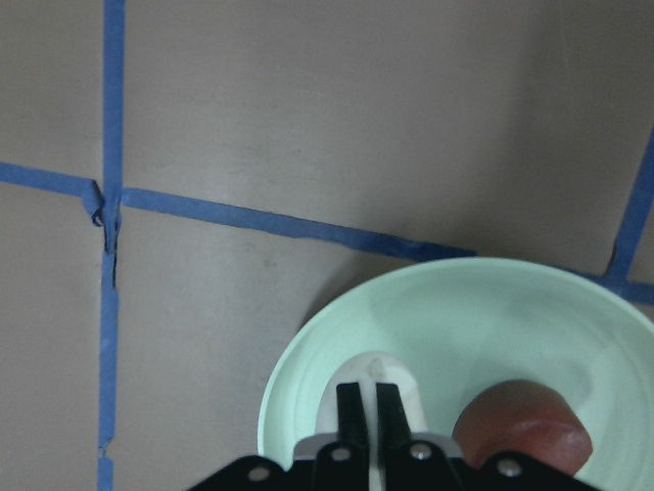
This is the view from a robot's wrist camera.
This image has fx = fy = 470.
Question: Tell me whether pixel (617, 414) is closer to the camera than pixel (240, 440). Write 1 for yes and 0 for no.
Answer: 1

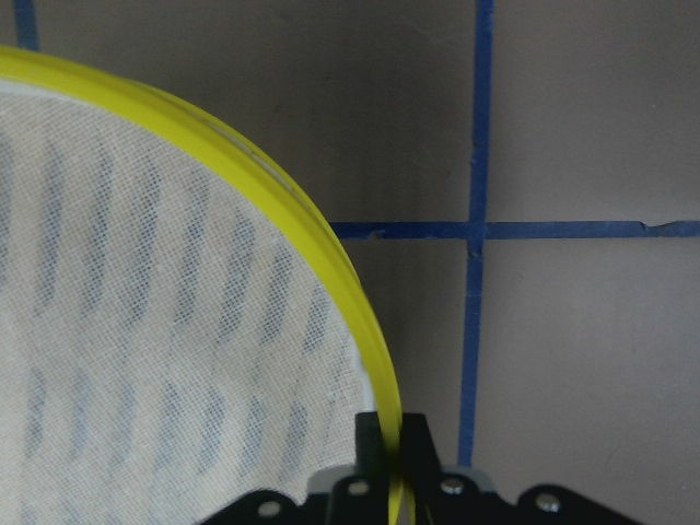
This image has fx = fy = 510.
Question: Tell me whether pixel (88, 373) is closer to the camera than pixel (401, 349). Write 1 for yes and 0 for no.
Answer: 1

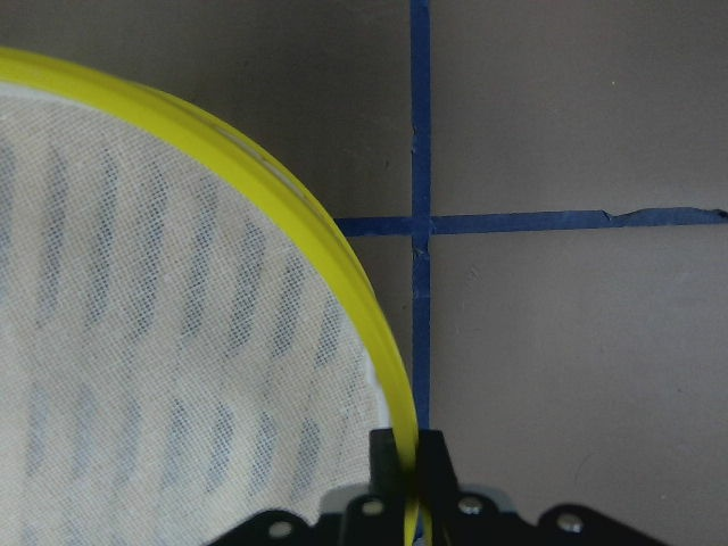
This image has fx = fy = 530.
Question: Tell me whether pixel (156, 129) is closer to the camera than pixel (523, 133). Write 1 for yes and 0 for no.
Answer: 1

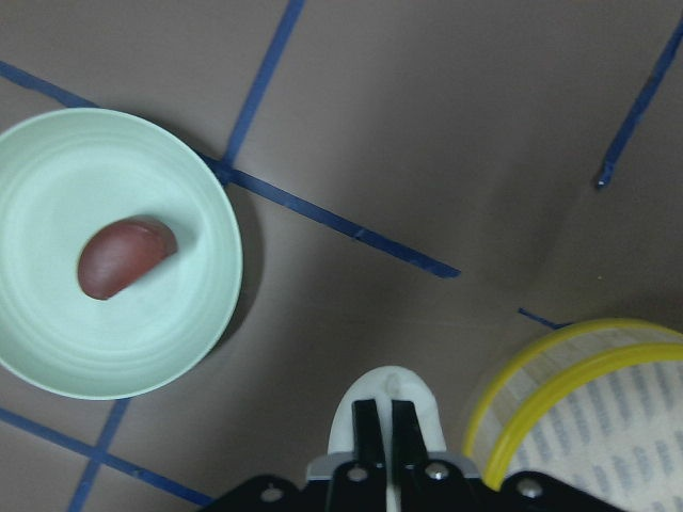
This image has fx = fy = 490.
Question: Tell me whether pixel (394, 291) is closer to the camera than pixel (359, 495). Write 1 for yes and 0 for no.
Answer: 0

